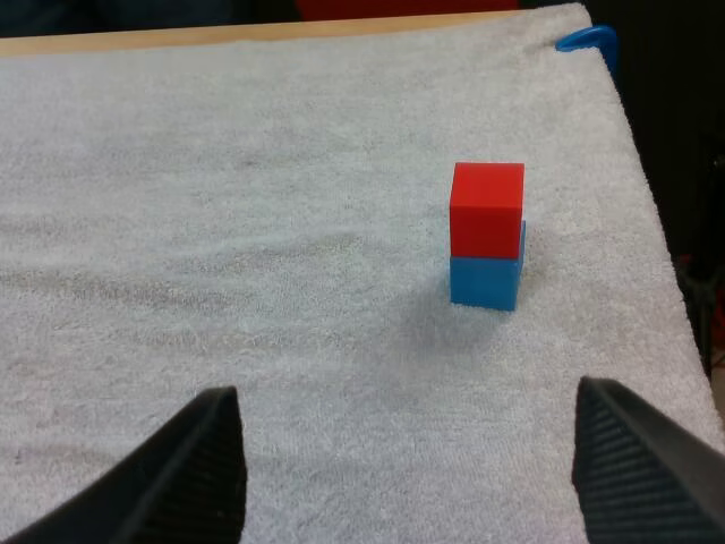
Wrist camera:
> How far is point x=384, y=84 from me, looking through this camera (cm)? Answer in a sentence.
Judging by eye, point x=384, y=84 is 60.6 cm from the camera.
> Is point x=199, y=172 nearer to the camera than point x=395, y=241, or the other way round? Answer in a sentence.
Of point x=395, y=241 and point x=199, y=172, the one in front from the camera's view is point x=395, y=241.
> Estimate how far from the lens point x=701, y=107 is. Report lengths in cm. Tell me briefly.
In camera coordinates, point x=701, y=107 has a depth of 107.1 cm.
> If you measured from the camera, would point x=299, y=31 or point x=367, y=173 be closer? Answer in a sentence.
In this photo, of point x=299, y=31 and point x=367, y=173, the one closer to the camera is point x=367, y=173.
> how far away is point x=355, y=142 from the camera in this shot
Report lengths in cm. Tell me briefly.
Measured from the camera, point x=355, y=142 is 55.1 cm away.
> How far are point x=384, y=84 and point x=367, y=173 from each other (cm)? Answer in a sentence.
A string stretched from point x=384, y=84 to point x=367, y=173 would measure 12.5 cm.
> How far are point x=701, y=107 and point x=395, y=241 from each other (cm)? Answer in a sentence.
The vector from point x=701, y=107 to point x=395, y=241 has a length of 81.5 cm.
